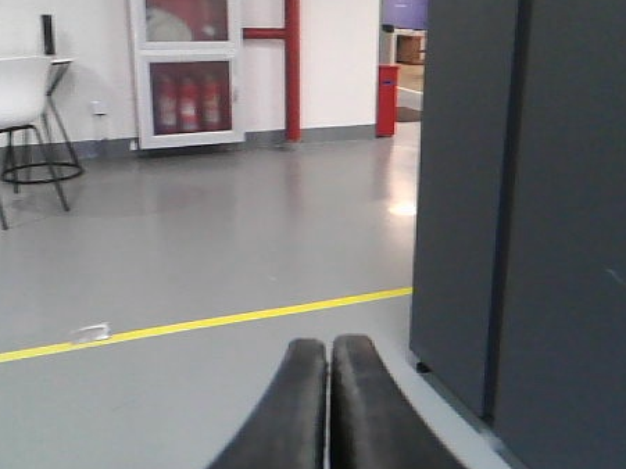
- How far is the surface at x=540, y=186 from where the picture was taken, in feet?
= 4.4
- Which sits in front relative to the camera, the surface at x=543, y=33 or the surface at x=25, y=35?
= surface at x=543, y=33
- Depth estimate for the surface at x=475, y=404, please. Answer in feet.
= 5.5
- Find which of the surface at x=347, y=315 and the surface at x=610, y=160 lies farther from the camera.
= surface at x=347, y=315
